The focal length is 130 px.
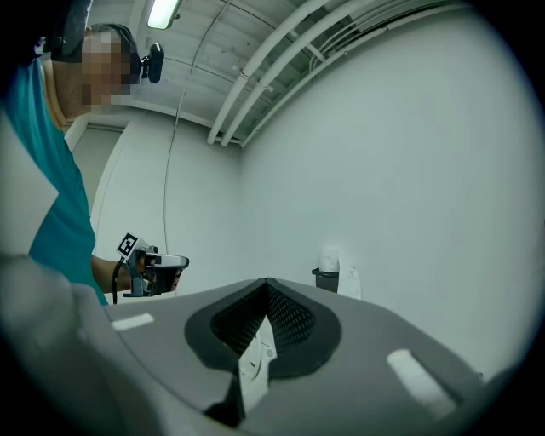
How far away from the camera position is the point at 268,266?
96.8 cm

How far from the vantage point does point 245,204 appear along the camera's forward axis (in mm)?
1376

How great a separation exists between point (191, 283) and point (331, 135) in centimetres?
160.0

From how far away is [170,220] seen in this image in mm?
1012

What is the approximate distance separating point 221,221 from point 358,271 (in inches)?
49.35

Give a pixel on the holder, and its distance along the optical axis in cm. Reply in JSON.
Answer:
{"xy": [325, 279], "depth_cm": 50.9}

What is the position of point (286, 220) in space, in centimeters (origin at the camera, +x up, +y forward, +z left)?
(-2.8, 88.6, -9.8)

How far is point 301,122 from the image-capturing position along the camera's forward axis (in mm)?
885

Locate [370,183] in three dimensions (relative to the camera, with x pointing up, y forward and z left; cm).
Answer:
(15.1, 50.4, -45.2)

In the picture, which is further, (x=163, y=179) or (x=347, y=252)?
(x=163, y=179)

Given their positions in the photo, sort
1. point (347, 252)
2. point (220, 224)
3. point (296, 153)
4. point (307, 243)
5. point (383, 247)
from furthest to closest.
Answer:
point (220, 224)
point (296, 153)
point (307, 243)
point (347, 252)
point (383, 247)

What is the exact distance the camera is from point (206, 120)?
1239mm

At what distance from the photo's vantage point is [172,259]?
23.7 cm

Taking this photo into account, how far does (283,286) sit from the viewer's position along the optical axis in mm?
94

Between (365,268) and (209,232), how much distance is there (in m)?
1.277

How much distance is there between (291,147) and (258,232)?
764mm

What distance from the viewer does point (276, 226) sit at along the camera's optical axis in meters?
0.958

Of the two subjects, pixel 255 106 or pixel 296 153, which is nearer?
pixel 296 153
